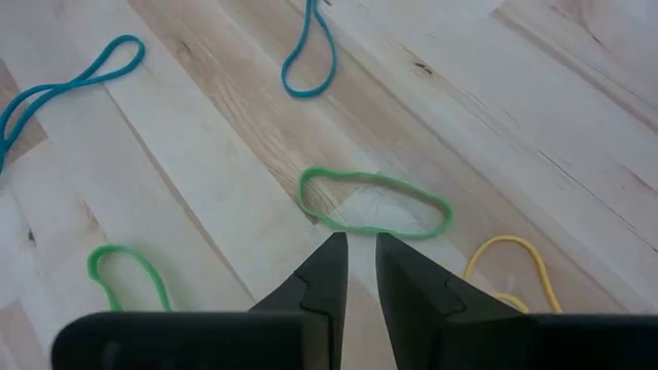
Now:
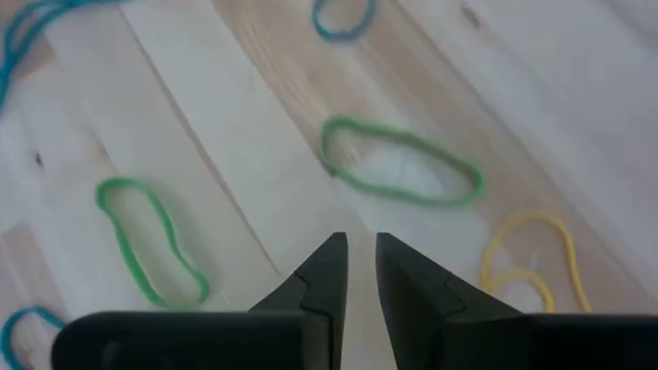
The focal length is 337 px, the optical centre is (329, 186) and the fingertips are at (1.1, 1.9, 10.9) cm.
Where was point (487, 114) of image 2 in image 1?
[448, 151]
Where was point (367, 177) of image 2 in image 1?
[346, 220]
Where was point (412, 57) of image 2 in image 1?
[374, 106]
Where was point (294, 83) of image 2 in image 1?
[271, 142]
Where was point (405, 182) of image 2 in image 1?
[381, 221]
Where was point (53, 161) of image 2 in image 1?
[46, 237]
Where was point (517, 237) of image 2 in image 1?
[491, 261]
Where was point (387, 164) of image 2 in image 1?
[362, 207]
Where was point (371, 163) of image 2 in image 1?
[348, 207]
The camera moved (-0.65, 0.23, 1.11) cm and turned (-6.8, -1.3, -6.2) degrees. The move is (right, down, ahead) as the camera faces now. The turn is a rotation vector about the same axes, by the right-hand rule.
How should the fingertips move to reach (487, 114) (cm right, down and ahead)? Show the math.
Match in image 1: (448, 151)
Lens distortion: small
Without the rotation = (448, 151) rotated by (6.8, 1.3, 6.2) degrees = (464, 123)
Parallax in x = 464 - 487 = -23 px
Pixels from centre = 464 - 329 = 135 px
Depth = (focal length * move right - pixels from centre * move ahead) / parallax = (337 * (-0.65) - 135 * 1.11) / (-23) = (-219.05 - 149.85) / (-23) = -368.9 / (-23) = 16.0 cm
Right of the camera = (x - centre x) * depth / focal length = (487 - 329) * 16.0 / 337 = 7.5 cm
Down from the camera = (y - centre y) * depth / focal length = (114 - 186) * 16.0 / 337 = -3.4 cm
From the fingertips = (right, down, depth) - fingertips = (7.5, -3.4, 16.0) - (1.1, 1.9, 10.9) = (6.4, -5.3, 5.1) cm
Between the fingers? no
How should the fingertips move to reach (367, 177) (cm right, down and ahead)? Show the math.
Match in image 1: (346, 220)
Lens distortion: small
Without the rotation = (346, 220) rotated by (6.8, 1.3, 6.2) degrees = (352, 182)
Parallax in x = 352 - 367 = -15 px
Pixels from centre = 352 - 329 = 23 px
Depth = (focal length * move right - pixels from centre * move ahead) / parallax = (337 * (-0.65) - 23 * 1.11) / (-15) = (-219.05 - 25.53) / (-15) = -244.58 / (-15) = 16.3 cm
Right of the camera = (x - centre x) * depth / focal length = (367 - 329) * 16.3 / 337 = 1.8 cm
Down from the camera = (y - centre y) * depth / focal length = (177 - 186) * 16.3 / 337 = -0.4 cm
From the fingertips = (right, down, depth) - fingertips = (1.8, -0.4, 16.3) - (1.1, 1.9, 10.9) = (0.7, -2.3, 5.4) cm
Between the fingers? no
